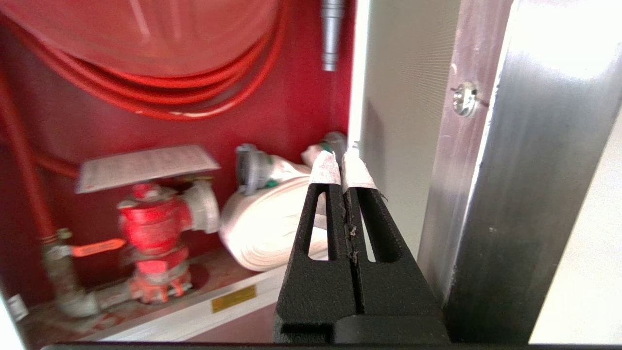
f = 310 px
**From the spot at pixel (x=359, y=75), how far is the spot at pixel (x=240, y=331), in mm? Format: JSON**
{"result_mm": 596}

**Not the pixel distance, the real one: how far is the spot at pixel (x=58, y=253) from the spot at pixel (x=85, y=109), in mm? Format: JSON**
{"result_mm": 241}

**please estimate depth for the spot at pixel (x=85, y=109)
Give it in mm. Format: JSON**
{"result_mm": 531}

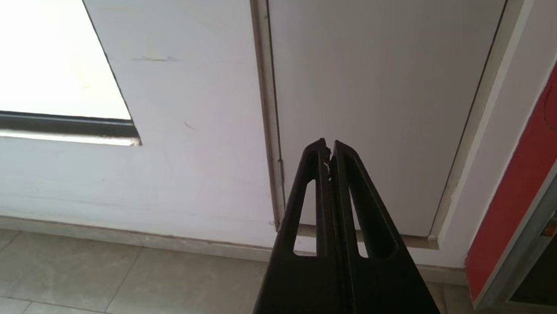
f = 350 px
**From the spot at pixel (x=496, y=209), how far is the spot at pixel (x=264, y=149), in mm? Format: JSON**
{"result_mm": 679}

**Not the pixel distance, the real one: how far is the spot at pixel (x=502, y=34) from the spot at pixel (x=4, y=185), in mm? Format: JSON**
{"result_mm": 1796}

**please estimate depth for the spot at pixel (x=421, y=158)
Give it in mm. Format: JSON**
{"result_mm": 984}

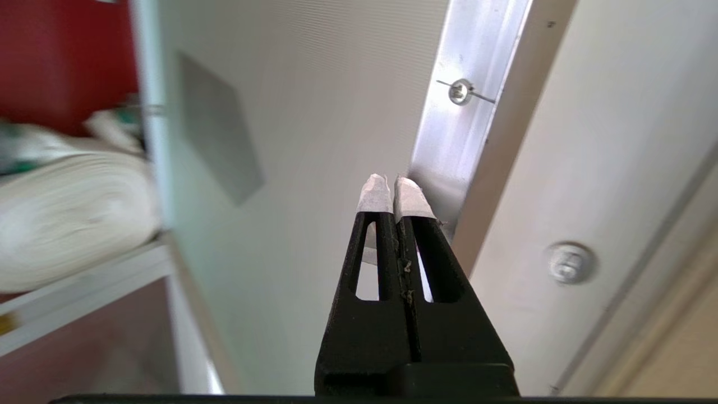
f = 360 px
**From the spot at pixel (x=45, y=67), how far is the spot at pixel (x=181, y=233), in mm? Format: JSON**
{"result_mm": 338}

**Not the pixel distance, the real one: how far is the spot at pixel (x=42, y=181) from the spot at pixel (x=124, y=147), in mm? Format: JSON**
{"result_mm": 126}

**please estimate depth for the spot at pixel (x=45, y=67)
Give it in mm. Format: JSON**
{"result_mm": 581}

